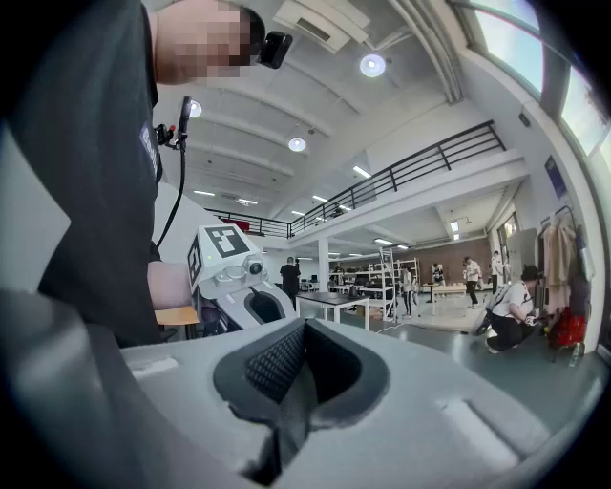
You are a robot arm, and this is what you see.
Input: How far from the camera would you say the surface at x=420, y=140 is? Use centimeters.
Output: Approx. 222.8 cm
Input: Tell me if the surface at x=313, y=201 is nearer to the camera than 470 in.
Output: Yes
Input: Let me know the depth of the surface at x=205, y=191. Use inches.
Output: Approx. 234.0 in
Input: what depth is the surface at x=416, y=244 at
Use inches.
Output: Approx. 221.5 in
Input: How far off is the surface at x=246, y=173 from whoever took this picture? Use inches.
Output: Approx. 217.3 in
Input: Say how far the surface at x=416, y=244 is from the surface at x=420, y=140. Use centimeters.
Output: Approx. 481.0 cm
